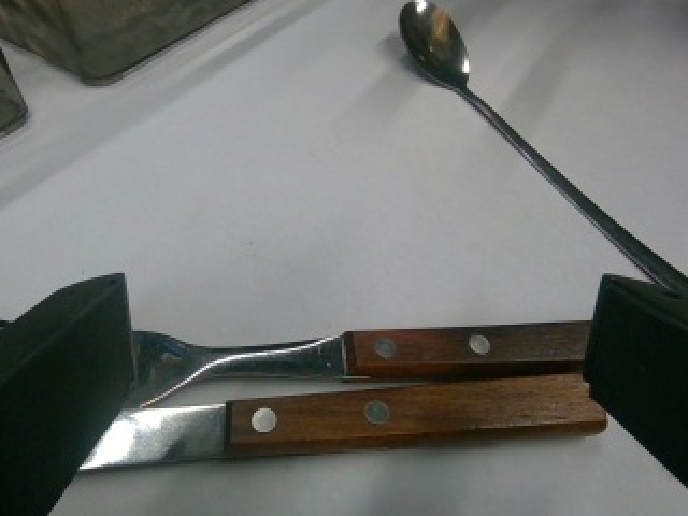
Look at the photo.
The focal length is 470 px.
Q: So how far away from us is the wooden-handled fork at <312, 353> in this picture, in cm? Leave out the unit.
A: 12.9
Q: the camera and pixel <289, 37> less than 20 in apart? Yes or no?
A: Yes
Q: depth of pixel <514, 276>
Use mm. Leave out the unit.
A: 162
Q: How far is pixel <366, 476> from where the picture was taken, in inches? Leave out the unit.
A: 4.6
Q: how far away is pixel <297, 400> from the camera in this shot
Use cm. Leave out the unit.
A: 11.4
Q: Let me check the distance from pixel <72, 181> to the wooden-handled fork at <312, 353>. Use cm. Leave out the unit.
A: 10.9
